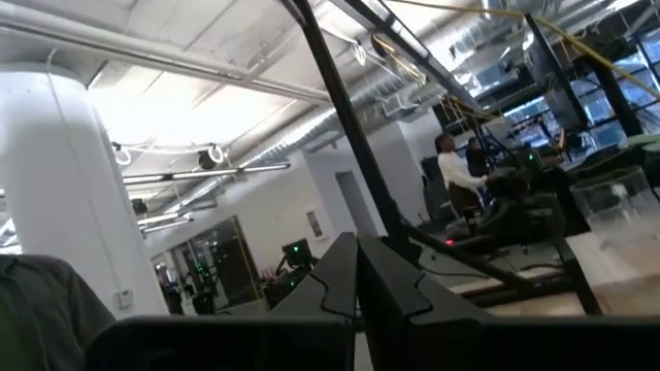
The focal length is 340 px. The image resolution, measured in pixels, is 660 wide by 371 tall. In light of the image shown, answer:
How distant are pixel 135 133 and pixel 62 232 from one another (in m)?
1.630

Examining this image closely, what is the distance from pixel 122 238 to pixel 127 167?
181.6 cm

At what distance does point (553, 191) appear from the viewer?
0.632 metres

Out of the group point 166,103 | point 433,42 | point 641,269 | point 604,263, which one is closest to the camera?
point 641,269

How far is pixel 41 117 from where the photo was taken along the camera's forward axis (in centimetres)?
225.9

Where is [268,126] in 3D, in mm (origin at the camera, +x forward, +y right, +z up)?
(4680, -812, 849)

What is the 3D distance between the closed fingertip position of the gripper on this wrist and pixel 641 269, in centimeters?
38.5

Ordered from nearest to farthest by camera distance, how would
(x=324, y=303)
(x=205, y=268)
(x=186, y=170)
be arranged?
(x=324, y=303) < (x=186, y=170) < (x=205, y=268)

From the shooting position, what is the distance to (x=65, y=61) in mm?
2455

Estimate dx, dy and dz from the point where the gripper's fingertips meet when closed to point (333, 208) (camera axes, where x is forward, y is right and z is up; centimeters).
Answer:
(521.8, 10.1, -33.1)

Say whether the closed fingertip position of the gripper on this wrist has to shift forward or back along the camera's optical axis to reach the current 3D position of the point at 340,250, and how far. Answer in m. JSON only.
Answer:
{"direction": "back", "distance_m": 0.020}

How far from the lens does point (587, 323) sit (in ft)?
0.116

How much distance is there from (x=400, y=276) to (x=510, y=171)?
630 millimetres

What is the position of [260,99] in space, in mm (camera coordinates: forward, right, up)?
(3959, -786, 1037)

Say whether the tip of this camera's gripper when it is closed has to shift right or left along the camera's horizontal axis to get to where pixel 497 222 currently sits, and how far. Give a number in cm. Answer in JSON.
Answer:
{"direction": "right", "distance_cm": 29.1}

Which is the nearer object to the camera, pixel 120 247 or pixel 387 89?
pixel 120 247

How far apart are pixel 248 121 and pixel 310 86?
36.34 inches

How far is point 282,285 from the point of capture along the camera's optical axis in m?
0.884

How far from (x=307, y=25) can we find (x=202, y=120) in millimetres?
3284

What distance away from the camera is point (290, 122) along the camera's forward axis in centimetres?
475.6

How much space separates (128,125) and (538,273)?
3.622 metres

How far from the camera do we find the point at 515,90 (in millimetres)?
4438

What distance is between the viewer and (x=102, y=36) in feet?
6.916

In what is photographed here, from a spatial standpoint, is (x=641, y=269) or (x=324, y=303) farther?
(x=641, y=269)

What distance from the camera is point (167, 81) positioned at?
9.927 ft

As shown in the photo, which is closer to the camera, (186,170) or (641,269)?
(641,269)

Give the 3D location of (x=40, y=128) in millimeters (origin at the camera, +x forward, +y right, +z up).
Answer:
(2231, -1934, 396)
